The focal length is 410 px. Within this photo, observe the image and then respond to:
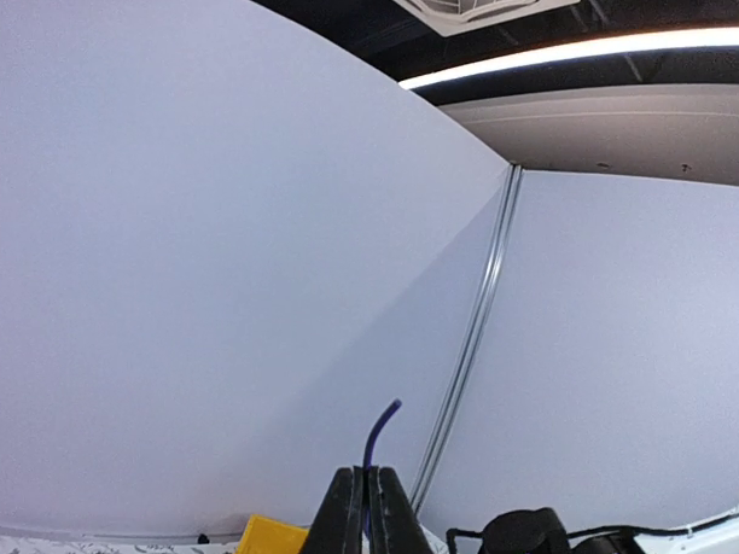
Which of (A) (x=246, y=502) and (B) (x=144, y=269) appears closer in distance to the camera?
(B) (x=144, y=269)

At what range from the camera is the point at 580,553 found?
279mm

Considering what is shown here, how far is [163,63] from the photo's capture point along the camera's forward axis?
49.4cm

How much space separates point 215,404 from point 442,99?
135.98 inches

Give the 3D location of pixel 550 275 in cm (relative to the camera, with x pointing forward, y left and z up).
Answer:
(88.0, -41.2, 0.2)

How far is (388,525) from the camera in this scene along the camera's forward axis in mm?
67

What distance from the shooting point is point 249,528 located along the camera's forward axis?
0.620 metres

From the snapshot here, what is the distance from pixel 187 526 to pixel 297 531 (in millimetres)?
215

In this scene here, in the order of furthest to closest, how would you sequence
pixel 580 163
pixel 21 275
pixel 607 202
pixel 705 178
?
pixel 580 163, pixel 705 178, pixel 607 202, pixel 21 275

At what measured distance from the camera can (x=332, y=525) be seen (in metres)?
0.067

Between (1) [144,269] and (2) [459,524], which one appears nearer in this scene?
(1) [144,269]

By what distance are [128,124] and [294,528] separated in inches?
28.73

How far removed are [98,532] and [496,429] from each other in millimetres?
867

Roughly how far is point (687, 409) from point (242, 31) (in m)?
1.011

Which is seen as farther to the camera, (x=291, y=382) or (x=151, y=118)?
(x=291, y=382)

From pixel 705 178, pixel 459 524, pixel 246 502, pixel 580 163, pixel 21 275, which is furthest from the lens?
pixel 580 163

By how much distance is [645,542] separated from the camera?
27.0 cm

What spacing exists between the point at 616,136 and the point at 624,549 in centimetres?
307.3

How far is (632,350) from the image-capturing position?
2.278 feet

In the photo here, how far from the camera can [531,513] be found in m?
0.295

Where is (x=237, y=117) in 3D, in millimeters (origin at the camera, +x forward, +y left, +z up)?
(581, 204, 246)

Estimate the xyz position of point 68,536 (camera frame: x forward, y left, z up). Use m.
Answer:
(0.475, 0.514, -0.447)

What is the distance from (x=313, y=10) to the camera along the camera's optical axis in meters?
2.909
